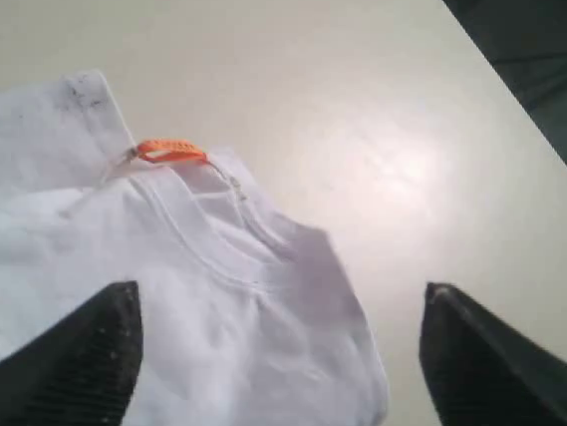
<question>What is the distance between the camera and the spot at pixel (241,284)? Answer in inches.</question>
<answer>About 12.2 in.</answer>
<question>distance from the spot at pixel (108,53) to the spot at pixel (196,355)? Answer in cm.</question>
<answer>20.8 cm</answer>
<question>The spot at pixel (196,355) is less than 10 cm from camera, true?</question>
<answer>No</answer>
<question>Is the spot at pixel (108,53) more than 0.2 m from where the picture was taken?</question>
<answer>Yes</answer>
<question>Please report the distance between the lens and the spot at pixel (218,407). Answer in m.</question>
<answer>I'd estimate 0.271 m.</answer>
